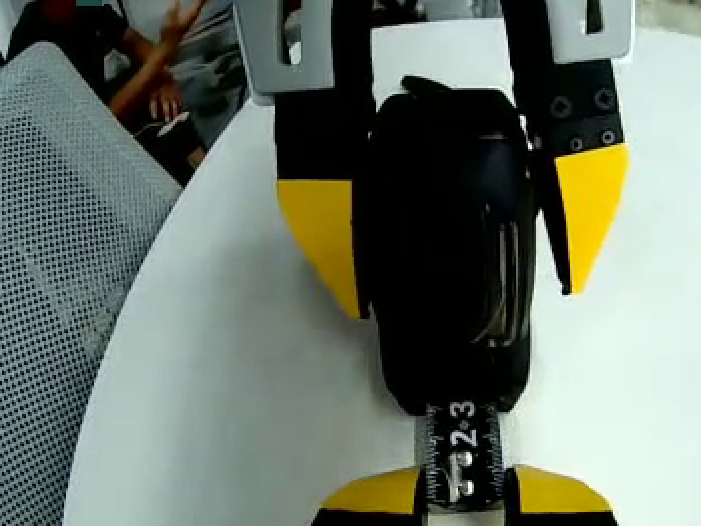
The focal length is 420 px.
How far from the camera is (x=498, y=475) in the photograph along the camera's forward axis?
0.109 m

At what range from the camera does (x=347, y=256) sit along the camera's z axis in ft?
0.388

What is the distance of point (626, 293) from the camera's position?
0.478 ft

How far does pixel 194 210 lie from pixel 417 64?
243mm

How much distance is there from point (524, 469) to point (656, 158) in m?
0.205

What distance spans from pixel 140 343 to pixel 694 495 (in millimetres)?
253

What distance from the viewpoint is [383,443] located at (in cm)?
14.2

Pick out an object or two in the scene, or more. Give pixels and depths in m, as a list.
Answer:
- blade [465,441]: 0.118 m
- case [449,254]: 0.100 m

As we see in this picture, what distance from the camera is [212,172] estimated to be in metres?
0.296

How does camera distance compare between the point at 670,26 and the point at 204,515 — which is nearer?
the point at 204,515

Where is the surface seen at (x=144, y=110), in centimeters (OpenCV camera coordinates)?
(-49.7, -33.5, 85.1)

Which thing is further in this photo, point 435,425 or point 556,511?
point 435,425

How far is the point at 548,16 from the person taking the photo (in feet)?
0.256

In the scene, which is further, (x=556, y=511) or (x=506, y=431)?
(x=506, y=431)

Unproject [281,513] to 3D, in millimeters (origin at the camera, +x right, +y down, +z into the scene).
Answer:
(-30, 89, 134)

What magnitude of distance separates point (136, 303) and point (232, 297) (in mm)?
69

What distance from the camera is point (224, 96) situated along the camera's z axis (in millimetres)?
1389

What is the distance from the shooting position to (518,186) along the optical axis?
3.66 inches
